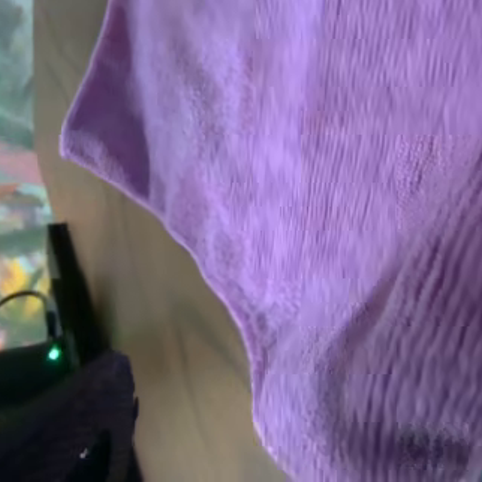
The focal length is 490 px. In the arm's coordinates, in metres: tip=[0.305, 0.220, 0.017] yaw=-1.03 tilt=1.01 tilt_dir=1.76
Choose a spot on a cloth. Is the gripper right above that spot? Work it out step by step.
Cloth: at (412, 123)
Spot straight below the gripper: (340, 374)
Gap right in the picture ≈ -0.001 m
Gap up in the picture ≈ 0.052 m
Picture right, in the arm's axes = (cos(yaw), sin(yaw)) = (cos(-1.03), sin(-1.03)) = (0.515, -0.857)
Picture up, in the arm's axes = (-sin(yaw), cos(yaw)) = (0.857, 0.515)
Move = gap right × picture right + gap up × picture up = -0.001 × (0.515, -0.857) + 0.052 × (0.857, 0.515) = (0.044, 0.028) m
New position = tip + move = (0.305, 0.220) + (0.044, 0.028) = (0.349, 0.248) m
Distance to move = √(0.044² + 0.028²) = 0.052 m
Lined up (within 0.02 m)? 0.052 ≥ 0.02, so no
